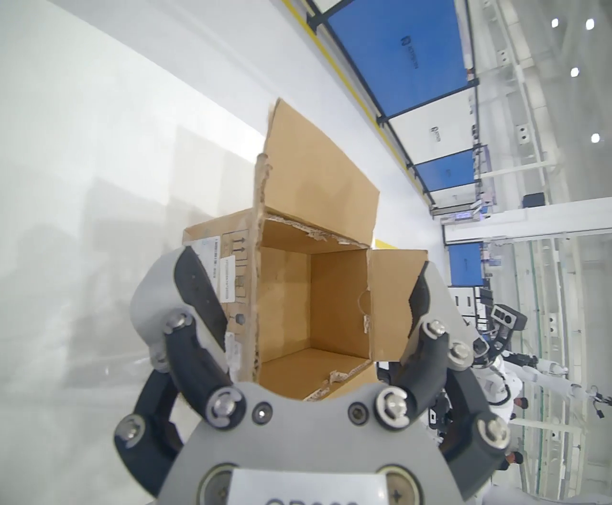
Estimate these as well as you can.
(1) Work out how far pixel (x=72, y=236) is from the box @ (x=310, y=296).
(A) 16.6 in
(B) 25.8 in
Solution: A
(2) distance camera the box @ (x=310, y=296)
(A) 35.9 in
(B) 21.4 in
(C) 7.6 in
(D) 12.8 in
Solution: B
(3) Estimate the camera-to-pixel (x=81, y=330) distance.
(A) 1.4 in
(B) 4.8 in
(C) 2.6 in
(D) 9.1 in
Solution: D
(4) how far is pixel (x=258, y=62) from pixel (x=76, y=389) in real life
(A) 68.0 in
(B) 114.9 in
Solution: A
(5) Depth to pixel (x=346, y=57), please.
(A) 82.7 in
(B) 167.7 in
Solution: A
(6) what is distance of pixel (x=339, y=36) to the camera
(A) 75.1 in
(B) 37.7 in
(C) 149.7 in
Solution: A
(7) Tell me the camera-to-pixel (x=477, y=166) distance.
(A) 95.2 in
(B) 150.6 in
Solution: B
